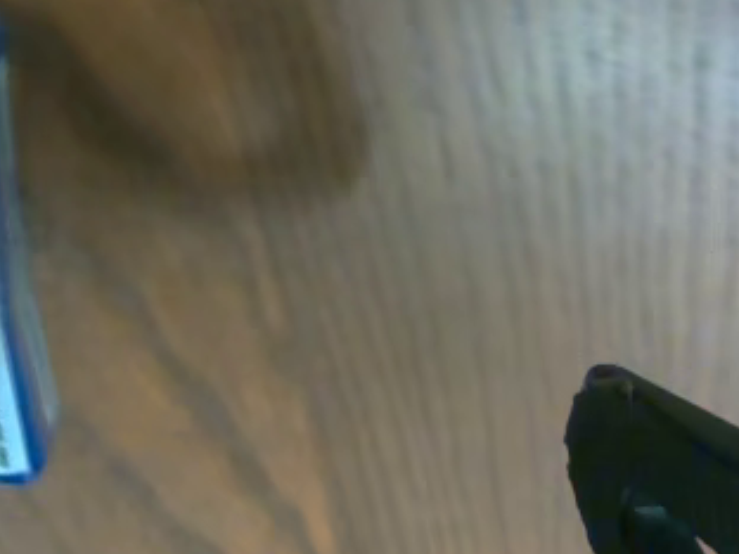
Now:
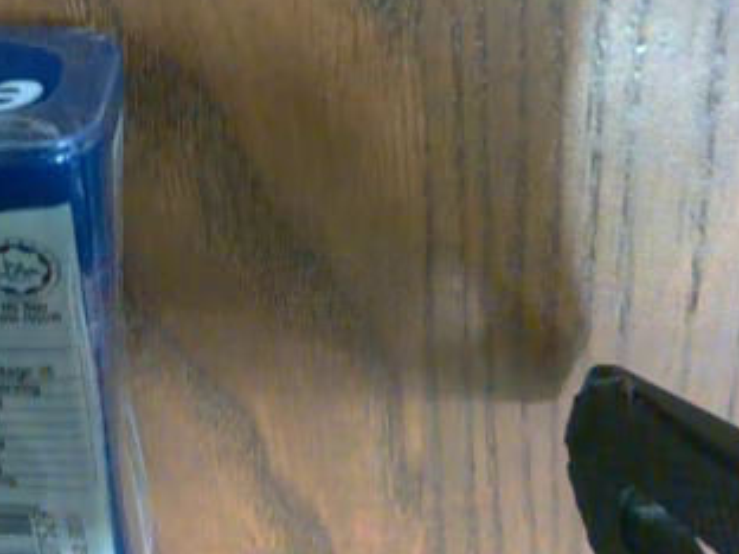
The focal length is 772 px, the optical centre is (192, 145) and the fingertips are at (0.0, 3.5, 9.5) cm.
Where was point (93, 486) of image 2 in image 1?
out of view
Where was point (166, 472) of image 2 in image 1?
[86, 356]
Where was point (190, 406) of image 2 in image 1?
[97, 297]
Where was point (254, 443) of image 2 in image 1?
[151, 327]
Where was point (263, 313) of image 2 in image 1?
[139, 211]
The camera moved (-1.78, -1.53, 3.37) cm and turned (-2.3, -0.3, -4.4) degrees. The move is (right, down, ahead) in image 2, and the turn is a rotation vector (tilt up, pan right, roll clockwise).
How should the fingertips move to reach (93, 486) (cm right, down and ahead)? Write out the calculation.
Match in image 1: out of view, so can't triangulate
Depth: about 7.8 cm
Right of the camera = (x - centre x) * depth / focal length = (93 - 192) * 7.8 / 772 = -1.0 cm
Down from the camera = (y - centre y) * depth / focal length = (486 - 145) * 7.8 / 772 = 3.4 cm
From the fingertips = (right, down, depth) - fingertips = (-1.0, 3.4, 7.8) - (0.0, 3.5, 9.5) = (-1.0, -0.1, -1.7) cm
Between the fingers? yes
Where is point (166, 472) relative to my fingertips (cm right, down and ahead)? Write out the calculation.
Match in image 1: (86, 356)
Lens distortion: small
With the camera's turn undone = (86, 356) rotated by (2.3, 0.3, 4.4) degrees = (77, 314)
Shift in y = 314 - 472 = -158 px
Pixels from centre = 314 - 145 = 169 px
Depth = (focal length * move down - pixels from centre * move ahead) / shift = (772 * (-1.53) - 169 * 3.37) / (-158) = (-1181.16 - 569.53) / (-158) = -1750.69 / (-158) = 11.1 cm
Right of the camera = (x - centre x) * depth / focal length = (166 - 192) * 11.1 / 772 = -0.4 cm
Down from the camera = (y - centre y) * depth / focal length = (472 - 145) * 11.1 / 772 = 4.7 cm
From the fingertips = (right, down, depth) - fingertips = (-0.4, 4.7, 11.1) - (0.0, 3.5, 9.5) = (-0.4, 1.2, 1.6) cm
Between the fingers? no
